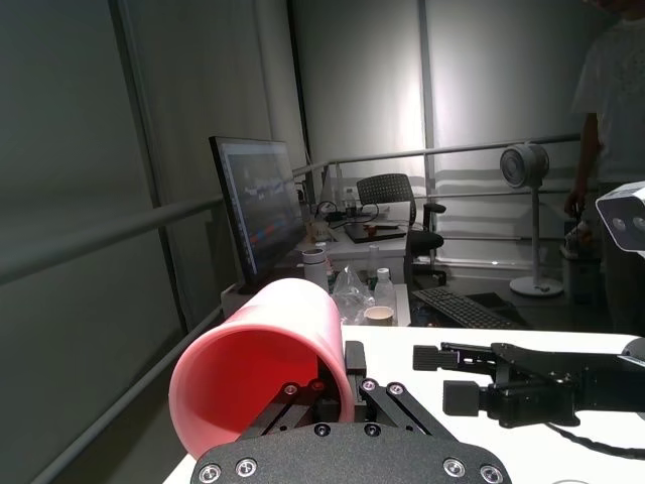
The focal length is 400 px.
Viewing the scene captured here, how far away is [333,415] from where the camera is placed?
136 mm

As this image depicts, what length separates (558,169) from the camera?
2.702m

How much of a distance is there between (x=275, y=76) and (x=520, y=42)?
1620mm

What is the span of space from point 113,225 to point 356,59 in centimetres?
261.4

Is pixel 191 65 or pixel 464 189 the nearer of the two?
pixel 191 65

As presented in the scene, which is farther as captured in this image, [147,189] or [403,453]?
[147,189]

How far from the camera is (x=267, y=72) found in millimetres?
2370

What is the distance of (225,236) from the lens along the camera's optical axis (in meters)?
1.284

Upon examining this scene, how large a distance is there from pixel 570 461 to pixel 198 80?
1594mm

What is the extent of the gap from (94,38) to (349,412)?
1.212 meters

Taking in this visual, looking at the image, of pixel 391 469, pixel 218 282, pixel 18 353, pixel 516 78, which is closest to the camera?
pixel 391 469

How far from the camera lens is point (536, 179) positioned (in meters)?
2.369

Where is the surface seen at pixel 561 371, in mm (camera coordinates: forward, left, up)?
(230, -143, -77)

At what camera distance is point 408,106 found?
289.6 centimetres

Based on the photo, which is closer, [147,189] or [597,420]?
[597,420]

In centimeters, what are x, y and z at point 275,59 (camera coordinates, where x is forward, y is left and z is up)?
(254.7, 28.3, 117.5)

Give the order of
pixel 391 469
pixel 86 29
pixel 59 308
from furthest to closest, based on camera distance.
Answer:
pixel 86 29 > pixel 59 308 > pixel 391 469

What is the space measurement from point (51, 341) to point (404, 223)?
1445 millimetres

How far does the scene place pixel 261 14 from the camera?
232.4 centimetres

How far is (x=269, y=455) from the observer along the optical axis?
0.097 meters

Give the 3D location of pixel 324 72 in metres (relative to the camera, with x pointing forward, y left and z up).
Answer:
(3.017, -0.036, 1.297)

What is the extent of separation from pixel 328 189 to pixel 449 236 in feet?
3.348

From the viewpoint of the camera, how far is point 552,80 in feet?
8.414
